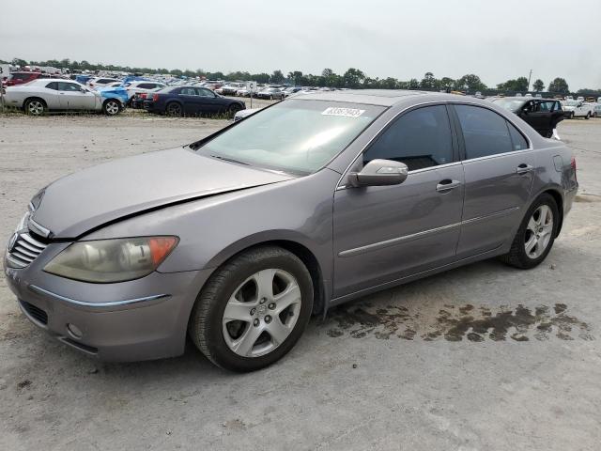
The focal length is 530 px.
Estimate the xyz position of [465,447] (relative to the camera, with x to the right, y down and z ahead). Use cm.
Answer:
(74, 100, 240)

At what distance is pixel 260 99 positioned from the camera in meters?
50.8

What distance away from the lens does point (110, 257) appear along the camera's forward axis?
2.52 metres

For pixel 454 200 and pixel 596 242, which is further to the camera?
pixel 596 242

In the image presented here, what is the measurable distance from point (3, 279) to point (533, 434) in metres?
3.72

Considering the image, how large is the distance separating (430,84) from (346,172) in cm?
4368

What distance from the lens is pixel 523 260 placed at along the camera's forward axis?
4.64 m

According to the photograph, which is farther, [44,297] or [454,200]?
[454,200]

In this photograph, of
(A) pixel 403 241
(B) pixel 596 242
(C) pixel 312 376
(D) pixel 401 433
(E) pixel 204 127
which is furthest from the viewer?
(E) pixel 204 127

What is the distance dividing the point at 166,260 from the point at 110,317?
361 millimetres

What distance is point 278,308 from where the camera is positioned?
2965 millimetres

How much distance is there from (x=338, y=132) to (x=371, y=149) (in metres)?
0.27

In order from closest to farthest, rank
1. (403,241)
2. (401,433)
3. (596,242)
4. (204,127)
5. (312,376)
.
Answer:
(401,433) → (312,376) → (403,241) → (596,242) → (204,127)

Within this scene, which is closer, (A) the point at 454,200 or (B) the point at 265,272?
(B) the point at 265,272

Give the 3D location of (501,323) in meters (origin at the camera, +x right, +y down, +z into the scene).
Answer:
(1.38, 0.67, 3.66)

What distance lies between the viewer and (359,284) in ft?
11.1

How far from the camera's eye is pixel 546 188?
15.0 ft

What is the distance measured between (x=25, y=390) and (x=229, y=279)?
1.18m

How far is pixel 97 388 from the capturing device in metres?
2.76

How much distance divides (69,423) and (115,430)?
23 centimetres

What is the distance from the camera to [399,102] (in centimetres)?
371

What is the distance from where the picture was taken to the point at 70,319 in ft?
8.25

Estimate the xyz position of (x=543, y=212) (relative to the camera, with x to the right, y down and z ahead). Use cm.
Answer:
(215, -11, 471)
